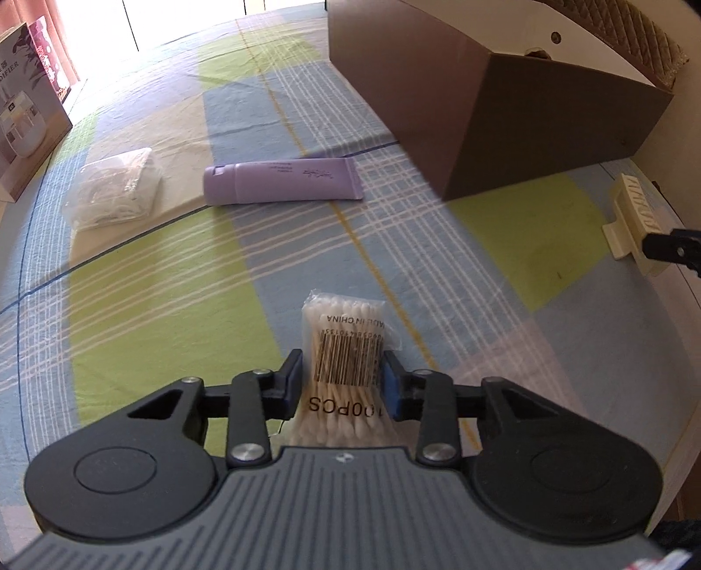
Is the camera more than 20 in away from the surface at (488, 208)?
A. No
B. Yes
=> A.
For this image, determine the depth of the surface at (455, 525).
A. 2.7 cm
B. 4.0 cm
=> B.
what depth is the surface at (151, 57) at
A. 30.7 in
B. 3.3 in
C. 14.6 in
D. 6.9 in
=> C.
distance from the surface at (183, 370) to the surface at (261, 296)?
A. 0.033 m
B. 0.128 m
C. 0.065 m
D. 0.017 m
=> C.
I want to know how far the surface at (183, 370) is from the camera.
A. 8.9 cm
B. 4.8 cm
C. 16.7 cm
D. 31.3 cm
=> C.
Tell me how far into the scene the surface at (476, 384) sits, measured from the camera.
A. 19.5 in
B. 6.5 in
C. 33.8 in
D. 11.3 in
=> B.
